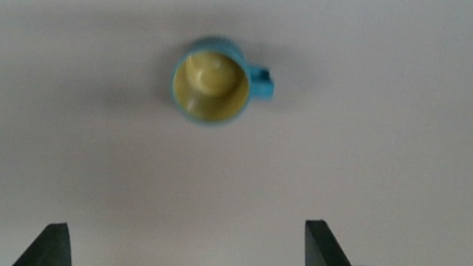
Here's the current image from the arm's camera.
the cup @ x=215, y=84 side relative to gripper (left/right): right
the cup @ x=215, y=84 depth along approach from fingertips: 33.2 centimeters
